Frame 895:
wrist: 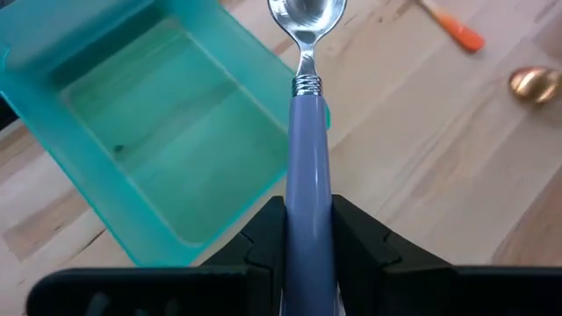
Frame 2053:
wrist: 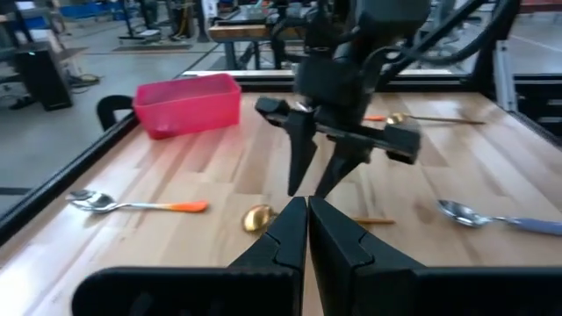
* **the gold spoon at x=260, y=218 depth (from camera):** 0.330 metres
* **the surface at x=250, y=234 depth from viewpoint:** 0.316 metres
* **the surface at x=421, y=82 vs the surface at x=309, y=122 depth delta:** 0.345 metres
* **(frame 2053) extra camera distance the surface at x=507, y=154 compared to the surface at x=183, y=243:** 0.120 metres
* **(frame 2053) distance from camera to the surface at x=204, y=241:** 0.309 metres
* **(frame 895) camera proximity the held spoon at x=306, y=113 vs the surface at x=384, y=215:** the held spoon at x=306, y=113
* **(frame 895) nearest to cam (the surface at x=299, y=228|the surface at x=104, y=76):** the surface at x=299, y=228
